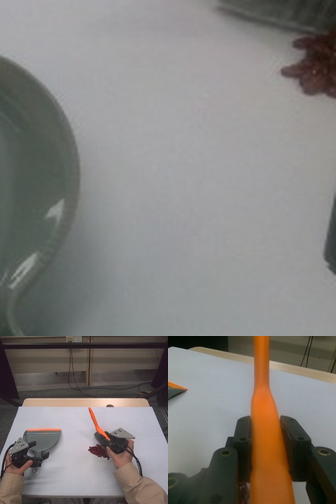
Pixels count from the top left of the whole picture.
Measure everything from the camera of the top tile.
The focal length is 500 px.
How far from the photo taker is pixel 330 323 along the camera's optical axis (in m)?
0.184

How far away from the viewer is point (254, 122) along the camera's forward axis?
256 mm

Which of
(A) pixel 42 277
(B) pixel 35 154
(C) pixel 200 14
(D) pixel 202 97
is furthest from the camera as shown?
(C) pixel 200 14

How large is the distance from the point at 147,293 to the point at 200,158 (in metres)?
0.075

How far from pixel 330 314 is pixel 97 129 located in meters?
0.116

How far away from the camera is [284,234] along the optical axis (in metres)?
0.209

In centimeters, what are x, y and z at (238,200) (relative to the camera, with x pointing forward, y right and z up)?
(21.6, 2.8, -1.3)

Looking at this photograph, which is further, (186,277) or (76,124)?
(76,124)

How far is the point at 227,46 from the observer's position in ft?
0.999

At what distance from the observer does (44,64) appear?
25.4 cm

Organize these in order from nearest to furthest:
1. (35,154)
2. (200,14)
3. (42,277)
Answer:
(42,277)
(35,154)
(200,14)

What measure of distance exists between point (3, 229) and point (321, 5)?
0.878ft

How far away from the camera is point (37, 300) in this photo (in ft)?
0.527

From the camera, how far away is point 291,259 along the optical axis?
200 mm

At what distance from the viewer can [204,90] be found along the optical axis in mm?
268

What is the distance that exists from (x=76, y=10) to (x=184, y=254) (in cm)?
18.3

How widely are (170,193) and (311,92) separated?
0.383 feet

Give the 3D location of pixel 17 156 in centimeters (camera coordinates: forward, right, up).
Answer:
(20.0, -6.3, 0.5)

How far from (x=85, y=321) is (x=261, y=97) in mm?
160

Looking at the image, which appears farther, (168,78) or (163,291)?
(168,78)

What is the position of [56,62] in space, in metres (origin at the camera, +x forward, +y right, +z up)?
(0.257, -0.059, 0.056)

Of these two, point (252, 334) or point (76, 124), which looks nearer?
point (252, 334)

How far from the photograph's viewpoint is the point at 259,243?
0.202 meters
